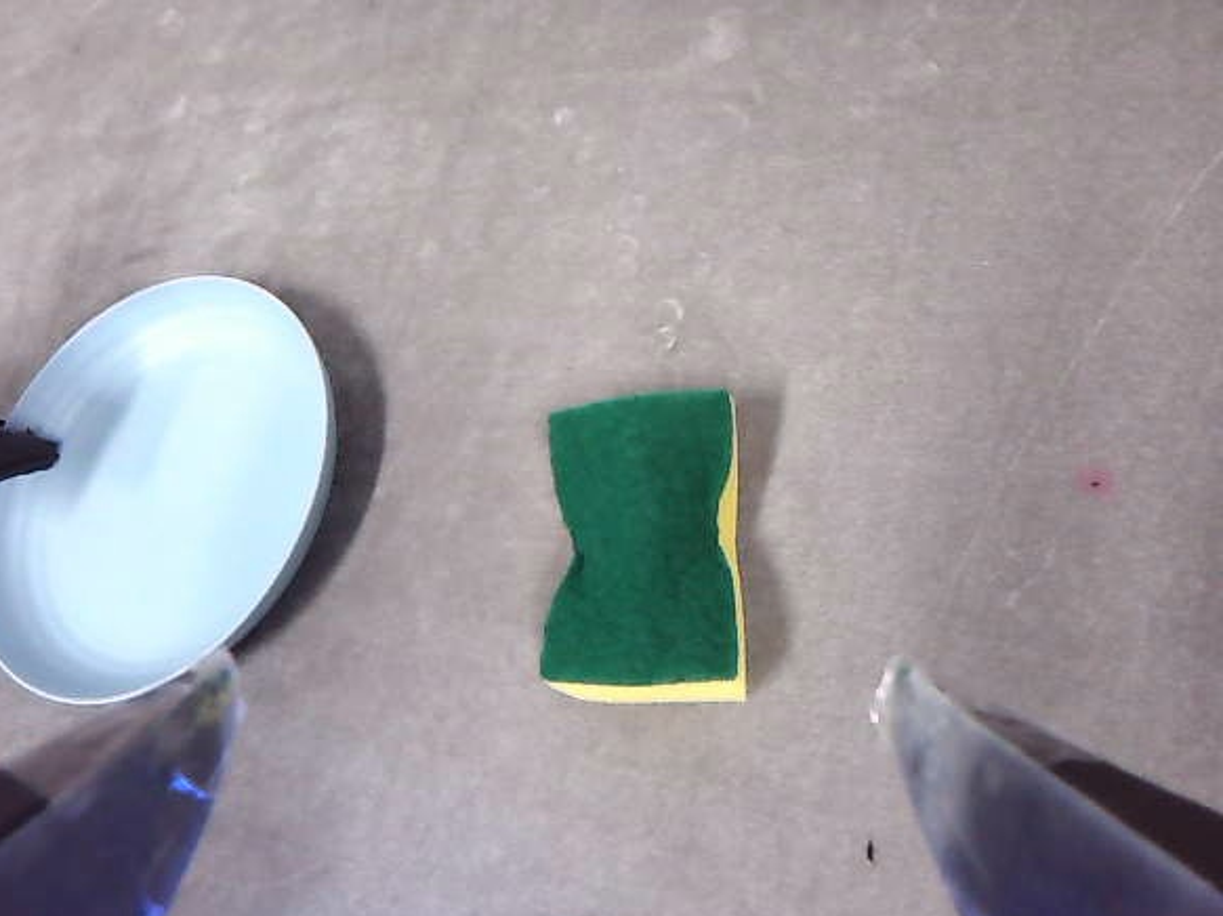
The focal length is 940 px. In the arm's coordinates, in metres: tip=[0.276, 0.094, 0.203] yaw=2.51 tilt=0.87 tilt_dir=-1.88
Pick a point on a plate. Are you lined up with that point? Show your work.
Plate: pixel (154, 494)
Spot straight below the gripper: (775, 834)
Error right in the image ≈ -0.270 m
Error up in the image ≈ 0.156 m
Image right, in the arm's axes = (cos(yaw), sin(yaw)) = (cos(2.51), sin(2.51)) = (-0.807, 0.590)
Image up, in the arm's axes = (-sin(yaw), cos(yaw)) = (-0.590, -0.807)
Move = error right · image right + error up · image up = -0.270 · (-0.807, 0.590) + 0.156 · (-0.590, -0.807) = (0.126, -0.285) m
Target = tip + move = (0.276, 0.094) + (0.126, -0.285) = (0.402, -0.191) m
Distance to move = √(0.126² + (-0.285)²) = 0.312 m
Lined up (within 0.02 m)? 0.312 ≥ 0.02, so no
